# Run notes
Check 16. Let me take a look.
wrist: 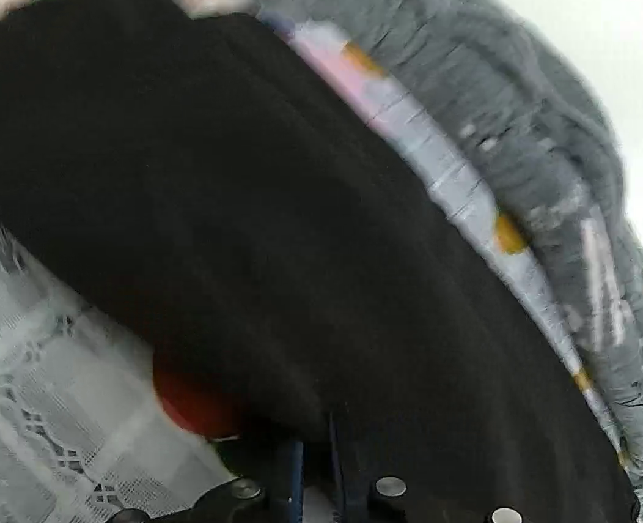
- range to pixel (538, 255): 0.399 m
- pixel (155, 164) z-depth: 0.112 m
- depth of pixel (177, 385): 0.103 m
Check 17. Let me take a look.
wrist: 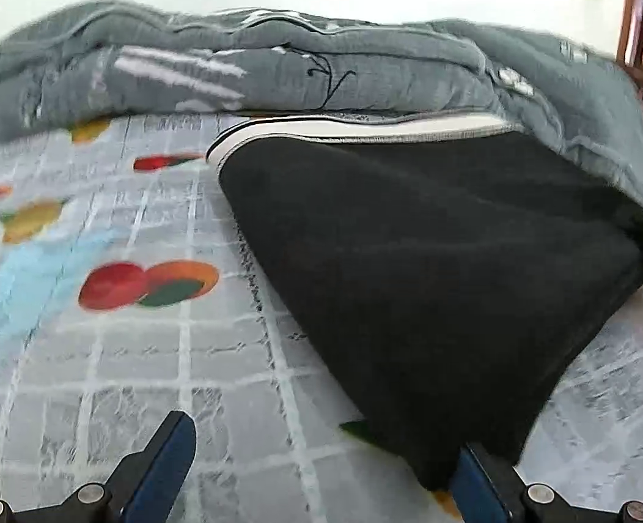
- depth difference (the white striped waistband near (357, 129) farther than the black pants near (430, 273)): 0.163 m
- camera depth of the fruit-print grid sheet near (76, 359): 0.128 m
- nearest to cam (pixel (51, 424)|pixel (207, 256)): pixel (51, 424)
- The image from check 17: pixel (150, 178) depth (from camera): 0.324 m
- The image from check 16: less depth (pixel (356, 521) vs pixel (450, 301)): pixel (356, 521)
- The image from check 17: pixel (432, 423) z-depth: 0.106 m
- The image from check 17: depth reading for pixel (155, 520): 0.066 m
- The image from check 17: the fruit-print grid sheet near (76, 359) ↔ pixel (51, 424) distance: 0.033 m
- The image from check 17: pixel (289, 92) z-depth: 0.479 m
